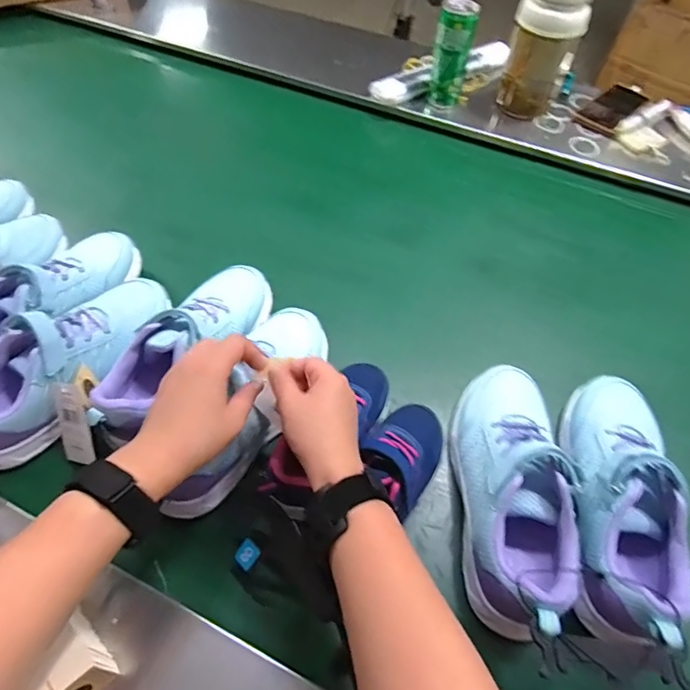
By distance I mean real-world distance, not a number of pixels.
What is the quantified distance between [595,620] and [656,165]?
686 mm

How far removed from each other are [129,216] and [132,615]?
1.712 feet

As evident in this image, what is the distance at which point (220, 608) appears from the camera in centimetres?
41.7

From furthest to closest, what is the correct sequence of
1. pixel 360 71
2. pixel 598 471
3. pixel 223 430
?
1. pixel 360 71
2. pixel 598 471
3. pixel 223 430

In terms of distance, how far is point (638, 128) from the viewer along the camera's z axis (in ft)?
2.548

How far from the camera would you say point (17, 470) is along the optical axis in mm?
468

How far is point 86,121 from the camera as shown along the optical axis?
0.814 m

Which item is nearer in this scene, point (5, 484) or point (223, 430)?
point (223, 430)

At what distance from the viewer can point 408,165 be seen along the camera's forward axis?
82.4 centimetres

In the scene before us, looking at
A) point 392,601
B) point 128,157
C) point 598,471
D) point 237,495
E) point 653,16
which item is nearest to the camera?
point 392,601

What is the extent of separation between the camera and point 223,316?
503 mm

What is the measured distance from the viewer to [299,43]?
0.901 meters

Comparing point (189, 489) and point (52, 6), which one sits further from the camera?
point (52, 6)

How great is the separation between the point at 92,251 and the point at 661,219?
2.505 feet

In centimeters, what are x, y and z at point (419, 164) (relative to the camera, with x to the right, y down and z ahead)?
(12.7, -30.5, 81.9)

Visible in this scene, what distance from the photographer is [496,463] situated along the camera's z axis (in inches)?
16.23

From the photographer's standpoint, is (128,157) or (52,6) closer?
(128,157)

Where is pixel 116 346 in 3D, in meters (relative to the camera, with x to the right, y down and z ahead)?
(-0.233, 0.002, 0.494)

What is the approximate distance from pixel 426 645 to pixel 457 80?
2.649ft

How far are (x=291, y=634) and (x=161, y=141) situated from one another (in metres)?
0.700

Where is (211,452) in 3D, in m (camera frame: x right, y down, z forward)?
(-0.095, 0.077, 0.345)

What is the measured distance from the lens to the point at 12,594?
0.264 metres

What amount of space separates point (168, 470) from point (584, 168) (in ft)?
2.413
